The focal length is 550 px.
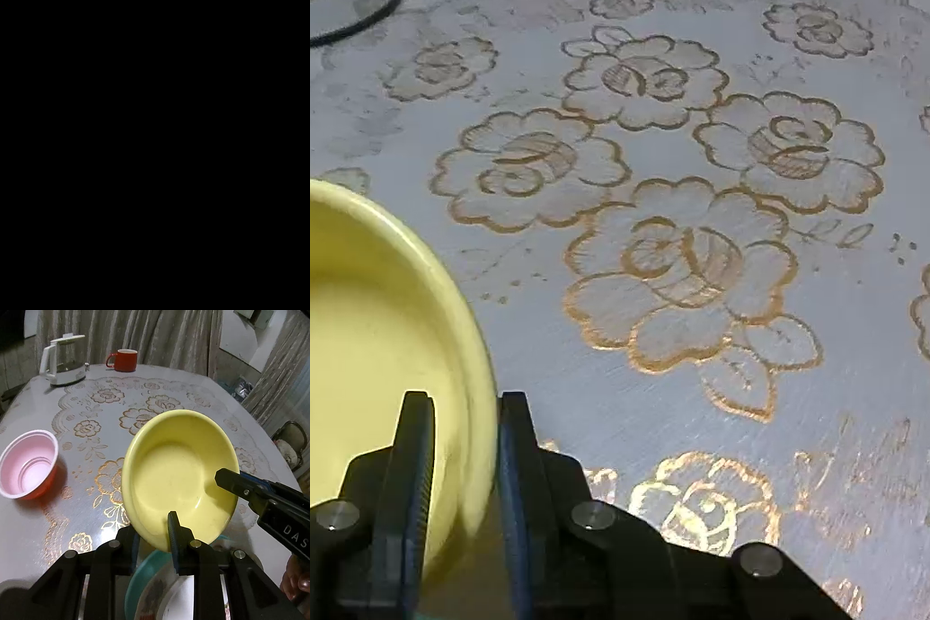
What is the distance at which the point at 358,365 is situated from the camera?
0.461 ft

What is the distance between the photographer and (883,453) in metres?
0.197

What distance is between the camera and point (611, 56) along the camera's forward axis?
14.23 inches

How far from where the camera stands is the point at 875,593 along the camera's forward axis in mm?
167

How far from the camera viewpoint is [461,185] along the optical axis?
0.968 feet

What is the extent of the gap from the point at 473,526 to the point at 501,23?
42.0 cm

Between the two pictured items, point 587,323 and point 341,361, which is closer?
point 341,361

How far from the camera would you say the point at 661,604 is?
0.214 feet

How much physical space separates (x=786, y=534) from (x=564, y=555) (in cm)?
13.4

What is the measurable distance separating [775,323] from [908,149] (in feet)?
0.512

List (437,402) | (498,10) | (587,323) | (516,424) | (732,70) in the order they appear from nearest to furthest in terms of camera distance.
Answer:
(516,424), (437,402), (587,323), (732,70), (498,10)

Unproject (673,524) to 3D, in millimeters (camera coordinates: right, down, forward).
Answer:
(23, 76, 189)

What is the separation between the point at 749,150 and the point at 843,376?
14.0 cm

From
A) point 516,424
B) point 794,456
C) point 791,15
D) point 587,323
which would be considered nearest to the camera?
point 516,424

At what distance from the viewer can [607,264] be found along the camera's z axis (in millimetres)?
258

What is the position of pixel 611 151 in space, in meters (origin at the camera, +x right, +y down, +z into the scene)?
(-0.002, -0.087, 0.302)

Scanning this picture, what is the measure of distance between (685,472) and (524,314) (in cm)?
10.0

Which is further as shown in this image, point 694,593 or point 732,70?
point 732,70

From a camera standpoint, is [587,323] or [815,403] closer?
[815,403]

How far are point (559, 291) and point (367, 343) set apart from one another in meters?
0.118

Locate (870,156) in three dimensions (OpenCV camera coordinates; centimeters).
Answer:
(15.1, -8.2, 28.8)

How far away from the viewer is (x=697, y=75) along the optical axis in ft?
1.117

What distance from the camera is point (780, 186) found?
0.279 metres
